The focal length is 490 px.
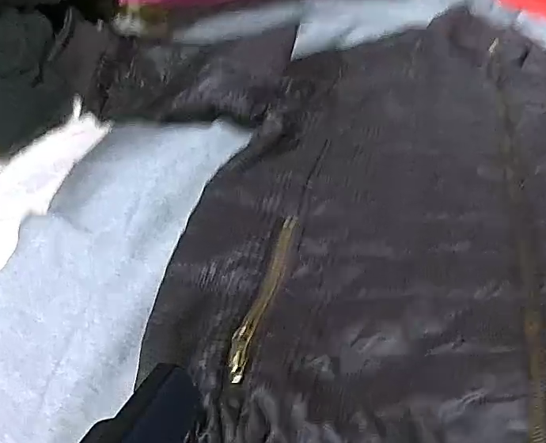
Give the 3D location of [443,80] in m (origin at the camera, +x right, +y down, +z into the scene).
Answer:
(0.189, -0.163, 0.515)

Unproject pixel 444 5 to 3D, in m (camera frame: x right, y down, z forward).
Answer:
(0.241, -0.326, 0.643)

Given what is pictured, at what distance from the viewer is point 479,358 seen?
0.253 m

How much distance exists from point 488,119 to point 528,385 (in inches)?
11.85

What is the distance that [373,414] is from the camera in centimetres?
24.3

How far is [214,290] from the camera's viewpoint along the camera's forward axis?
331mm

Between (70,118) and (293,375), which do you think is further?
(70,118)

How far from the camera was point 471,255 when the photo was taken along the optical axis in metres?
0.313

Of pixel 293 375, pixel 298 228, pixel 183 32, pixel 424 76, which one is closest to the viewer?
pixel 293 375

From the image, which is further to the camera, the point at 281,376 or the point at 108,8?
the point at 108,8

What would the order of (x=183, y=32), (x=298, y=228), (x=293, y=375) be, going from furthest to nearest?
(x=183, y=32), (x=298, y=228), (x=293, y=375)

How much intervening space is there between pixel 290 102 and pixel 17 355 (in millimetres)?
343

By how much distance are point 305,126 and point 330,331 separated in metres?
0.245

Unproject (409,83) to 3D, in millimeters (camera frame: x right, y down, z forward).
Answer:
(150, -157, 520)

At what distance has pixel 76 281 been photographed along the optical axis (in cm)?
38.9

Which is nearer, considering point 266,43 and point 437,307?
point 437,307

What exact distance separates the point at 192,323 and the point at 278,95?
0.839 ft

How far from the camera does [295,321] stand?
30.2 centimetres

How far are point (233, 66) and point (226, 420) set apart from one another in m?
0.375

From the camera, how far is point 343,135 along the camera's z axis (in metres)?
0.454

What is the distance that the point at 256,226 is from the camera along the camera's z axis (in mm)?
372

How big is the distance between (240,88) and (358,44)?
21.5 cm

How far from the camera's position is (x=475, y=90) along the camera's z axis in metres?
0.494
